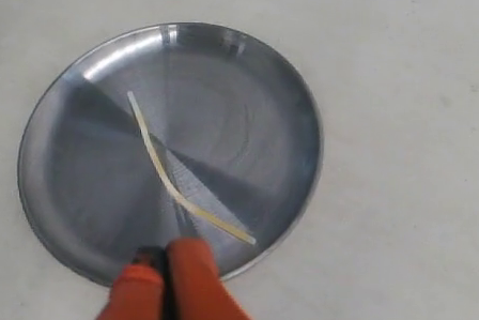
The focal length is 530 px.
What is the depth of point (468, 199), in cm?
39.1
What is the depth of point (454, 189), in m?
0.40
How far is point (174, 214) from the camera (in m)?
0.43
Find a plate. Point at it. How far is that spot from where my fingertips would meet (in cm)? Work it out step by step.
Where the fingertips would meet: pixel (169, 290), depth ≈ 12.0 cm
Plate: pixel (230, 110), depth ≈ 47.0 cm
Ahead = object depth - fingertip depth = 47.0 - 12.0 = 35.0 cm
Right of the fingertips ≈ 5.9 cm
Down from the fingertips ≈ -6.2 cm
Total distance = sqrt(ahead^2 + right^2 + down^2) = sqrt(35.0^2 + 5.9^2 + (-6.2)^2) = 36.0 cm
